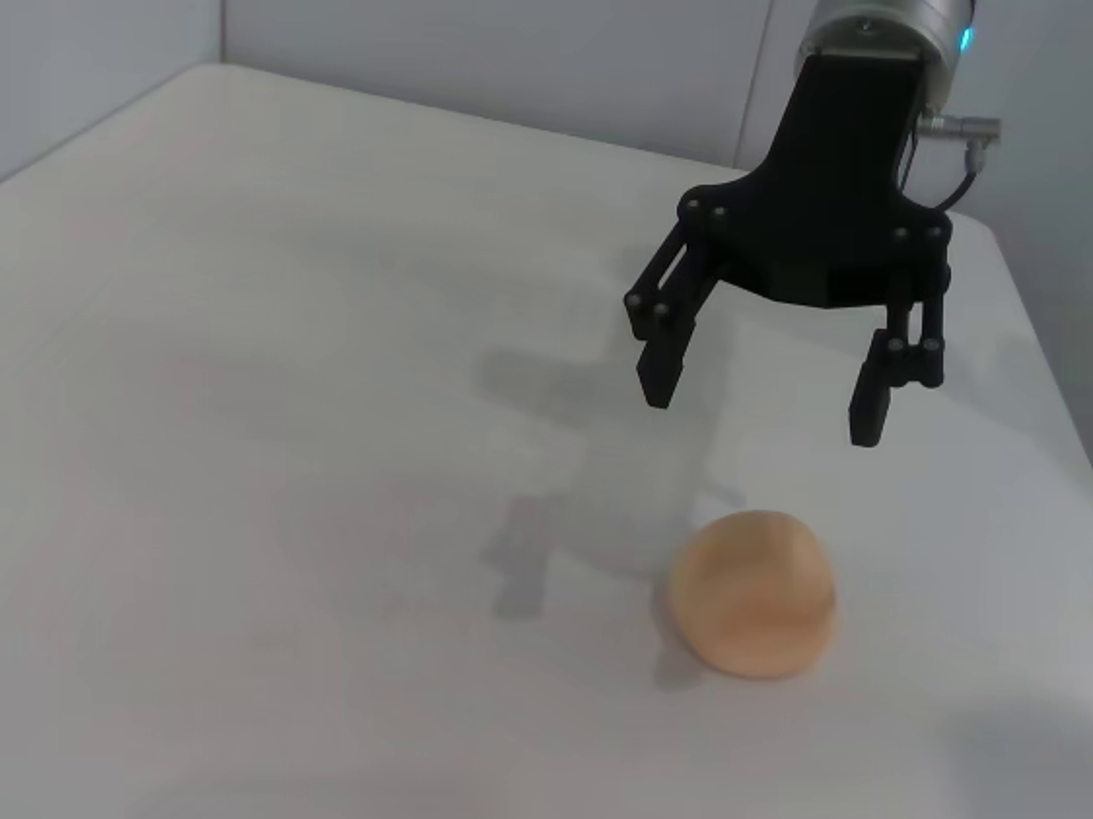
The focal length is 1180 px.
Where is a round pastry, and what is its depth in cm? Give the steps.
Location: (757, 592)
Edges: (662, 594), (835, 594)
Apparent span = 835 − 662 = 173 px
Real span ≈ 6.4 cm
Depth = focal length × real span / apparent span = 1180 × 6.4 / 173 = 43.7 cm
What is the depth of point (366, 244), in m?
0.653
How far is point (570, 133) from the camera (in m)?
0.881
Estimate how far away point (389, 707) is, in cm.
37.7
